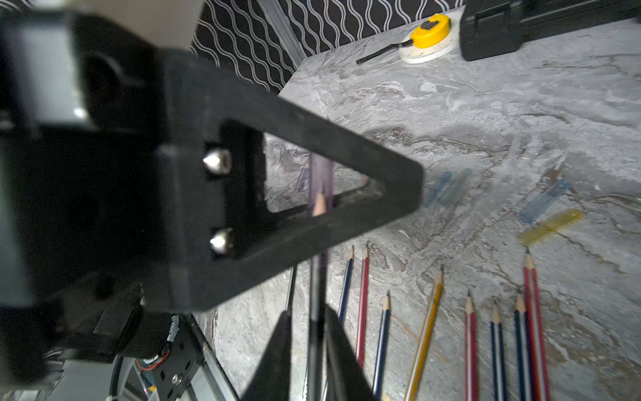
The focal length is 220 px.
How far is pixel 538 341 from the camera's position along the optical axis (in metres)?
0.164

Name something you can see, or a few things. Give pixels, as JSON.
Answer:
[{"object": "dark pencil", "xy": [316, 288]}]

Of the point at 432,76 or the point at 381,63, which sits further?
the point at 381,63

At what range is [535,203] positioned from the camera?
8.34 inches

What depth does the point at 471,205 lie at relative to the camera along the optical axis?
0.240 metres

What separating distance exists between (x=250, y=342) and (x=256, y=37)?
0.800 meters

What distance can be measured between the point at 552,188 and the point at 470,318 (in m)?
0.140

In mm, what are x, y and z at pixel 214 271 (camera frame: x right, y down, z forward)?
(-29, 21, 68)

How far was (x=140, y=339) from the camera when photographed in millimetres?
319

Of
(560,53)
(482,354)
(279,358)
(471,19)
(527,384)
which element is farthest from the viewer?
(471,19)

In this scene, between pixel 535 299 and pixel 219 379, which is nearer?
pixel 535 299

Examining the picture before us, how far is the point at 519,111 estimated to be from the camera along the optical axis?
0.883ft

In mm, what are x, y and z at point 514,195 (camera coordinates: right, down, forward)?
(205, -1, 224)

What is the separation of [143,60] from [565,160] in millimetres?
331

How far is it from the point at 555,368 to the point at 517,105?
0.848 feet

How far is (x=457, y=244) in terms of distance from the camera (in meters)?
0.227

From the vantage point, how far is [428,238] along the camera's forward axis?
0.246 m

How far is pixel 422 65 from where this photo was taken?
0.413 m
